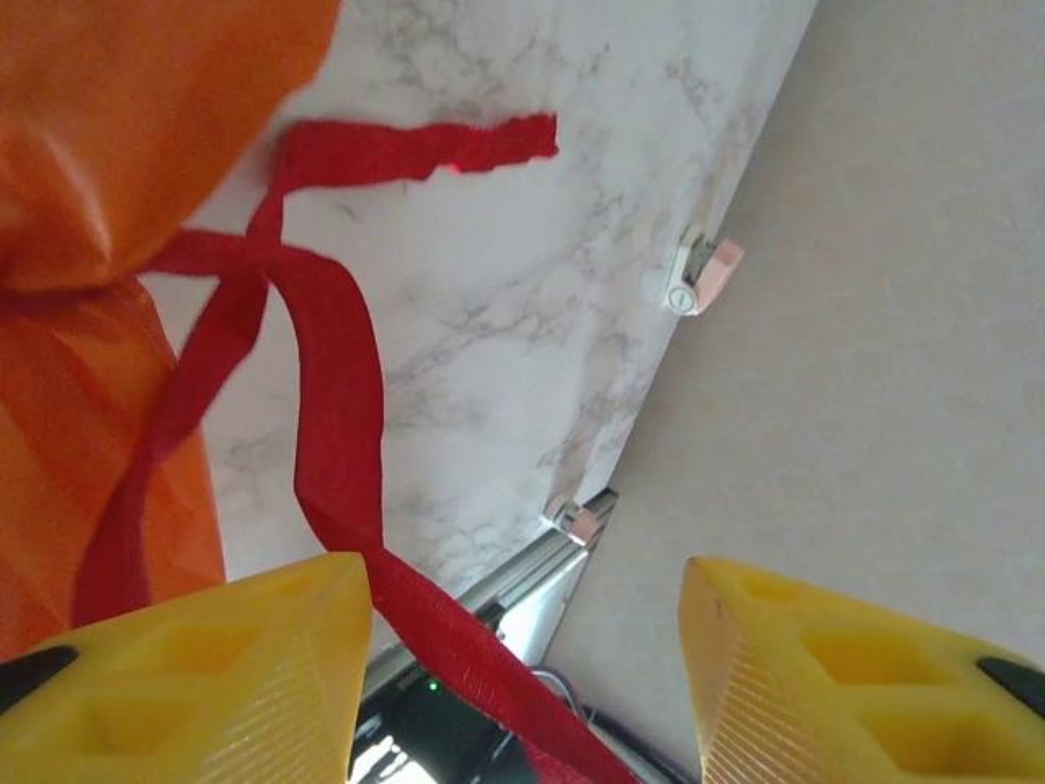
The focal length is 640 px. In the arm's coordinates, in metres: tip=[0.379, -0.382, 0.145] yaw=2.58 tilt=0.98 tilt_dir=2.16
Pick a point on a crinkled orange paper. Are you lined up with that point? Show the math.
Crinkled orange paper: at (115, 115)
Where the gripper would land if lowered vertically: (209, 357)
Gap right in the image ≈ -0.003 m
Gap up in the image ≈ 0.056 m
Image right, in the arm's axes = (cos(yaw), sin(yaw)) = (cos(2.58), sin(2.58)) = (-0.846, 0.533)
Image up, in the arm's axes = (-sin(yaw), cos(yaw)) = (-0.533, -0.846)
Move = gap right · image right + gap up · image up = -0.003 · (-0.846, 0.533) + 0.056 · (-0.533, -0.846) = (-0.027, -0.049) m
Target = tip + move = (0.379, -0.382) + (-0.027, -0.049) = (0.352, -0.431) m
Length of the move = √((-0.027)² + (-0.049)²) = 0.056 m
Lined up (within 0.02 m)? 0.056 ≥ 0.02, so no
